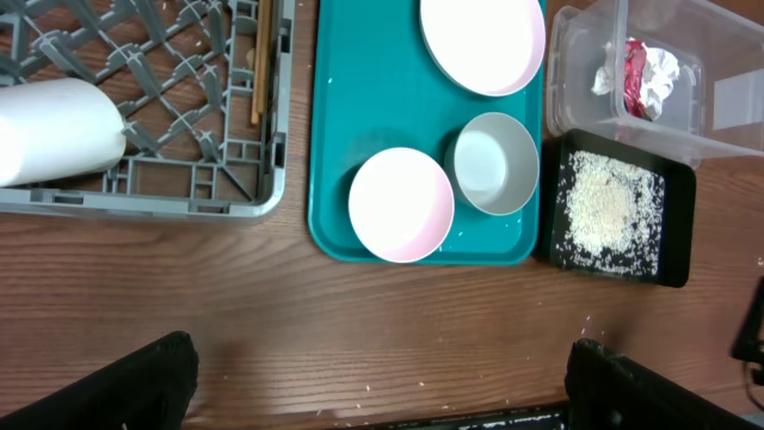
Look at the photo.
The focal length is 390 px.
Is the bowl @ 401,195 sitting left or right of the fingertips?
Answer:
My answer: right.
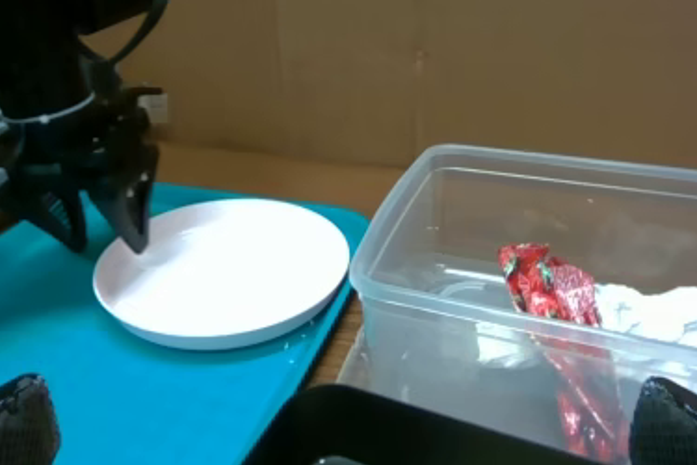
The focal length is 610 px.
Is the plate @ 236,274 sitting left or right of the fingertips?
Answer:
My answer: left.
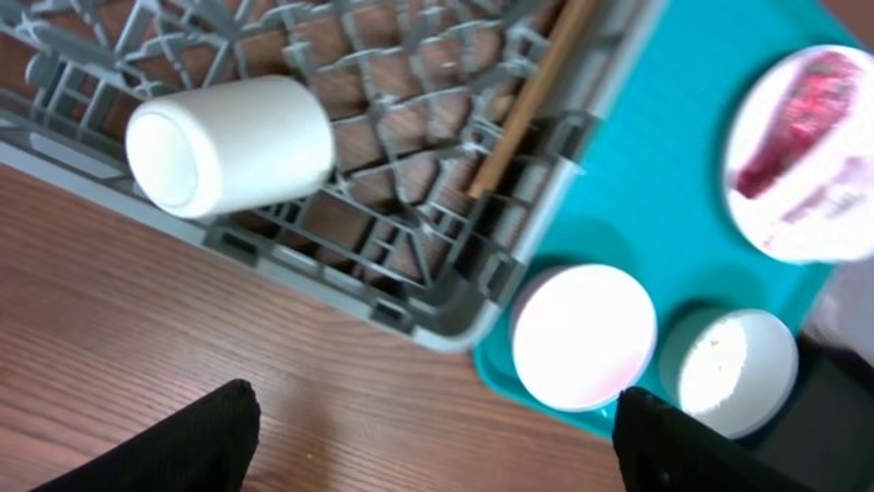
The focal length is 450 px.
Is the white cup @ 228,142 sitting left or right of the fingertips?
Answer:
My answer: left.
